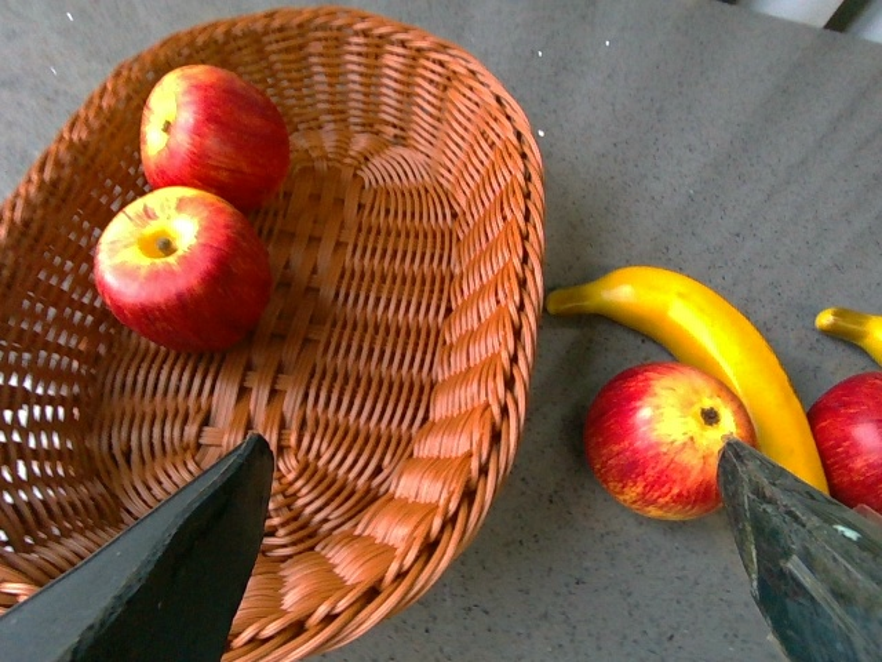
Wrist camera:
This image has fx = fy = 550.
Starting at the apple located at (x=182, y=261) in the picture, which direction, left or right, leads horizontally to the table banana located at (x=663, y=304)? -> right
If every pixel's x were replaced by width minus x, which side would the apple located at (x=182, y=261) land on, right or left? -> right
